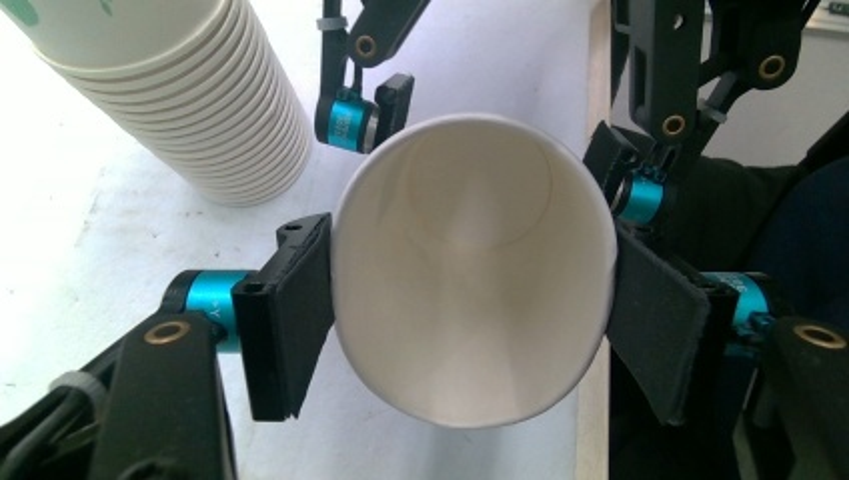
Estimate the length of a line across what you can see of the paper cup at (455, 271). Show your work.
True size ≈ 5.9 cm
Opposite edges: (333, 271), (613, 271)
Size in the image = 613 - 333 = 280 px
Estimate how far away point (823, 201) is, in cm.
26.7
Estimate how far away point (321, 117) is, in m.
0.120
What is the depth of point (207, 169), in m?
0.195
